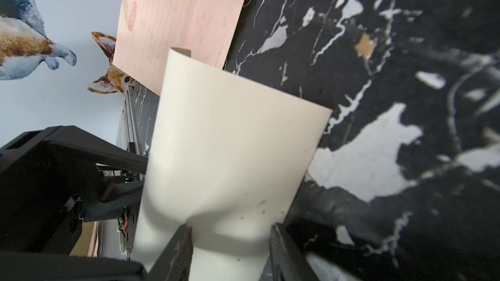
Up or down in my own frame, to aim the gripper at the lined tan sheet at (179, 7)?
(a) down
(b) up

b

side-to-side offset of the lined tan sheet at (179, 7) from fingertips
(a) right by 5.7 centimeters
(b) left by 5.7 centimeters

b

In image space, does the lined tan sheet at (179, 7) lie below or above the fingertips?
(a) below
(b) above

b

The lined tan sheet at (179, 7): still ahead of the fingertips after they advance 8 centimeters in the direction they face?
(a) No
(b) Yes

b

